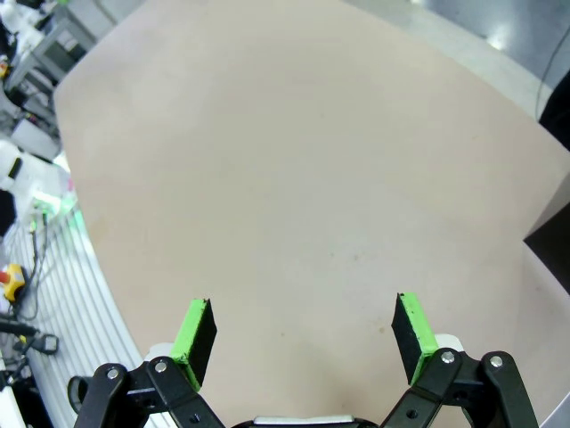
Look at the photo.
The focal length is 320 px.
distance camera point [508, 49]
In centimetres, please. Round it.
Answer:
129 cm
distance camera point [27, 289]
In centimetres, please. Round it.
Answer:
69 cm
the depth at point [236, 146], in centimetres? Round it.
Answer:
44 cm
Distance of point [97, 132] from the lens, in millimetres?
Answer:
563 mm
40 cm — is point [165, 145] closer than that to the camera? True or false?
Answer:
false
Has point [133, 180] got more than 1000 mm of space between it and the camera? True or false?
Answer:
false
